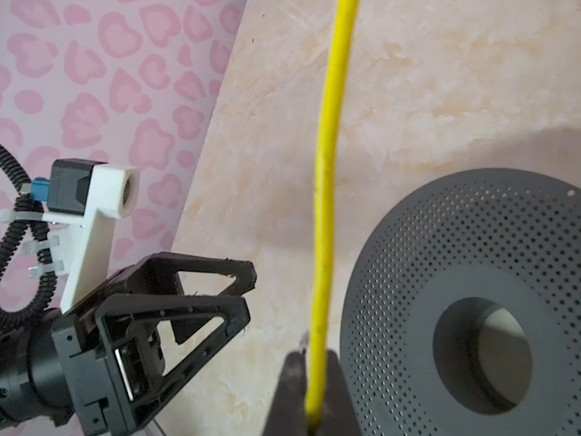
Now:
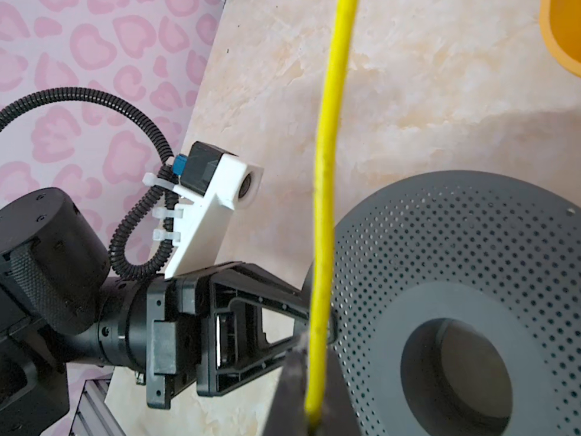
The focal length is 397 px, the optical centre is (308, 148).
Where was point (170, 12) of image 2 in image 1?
[194, 1]
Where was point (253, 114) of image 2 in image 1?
[279, 103]
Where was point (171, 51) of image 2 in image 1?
[195, 40]
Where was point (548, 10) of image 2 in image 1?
out of view
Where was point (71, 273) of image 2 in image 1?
moved
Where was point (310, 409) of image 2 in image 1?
on the gripper
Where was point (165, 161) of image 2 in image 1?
moved
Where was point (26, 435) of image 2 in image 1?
moved
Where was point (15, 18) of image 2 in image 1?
[46, 5]
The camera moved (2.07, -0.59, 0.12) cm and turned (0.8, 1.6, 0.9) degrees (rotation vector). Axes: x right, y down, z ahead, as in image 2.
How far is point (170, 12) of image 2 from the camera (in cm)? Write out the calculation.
In image 1: (194, 1)
Lens distortion: small, but non-square pixels can throw off triangulation
Estimated depth ≈ 76.7 cm
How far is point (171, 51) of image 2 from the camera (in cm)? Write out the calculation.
In image 1: (195, 40)
Lens distortion: small, but non-square pixels can throw off triangulation
Estimated depth ≈ 77.1 cm
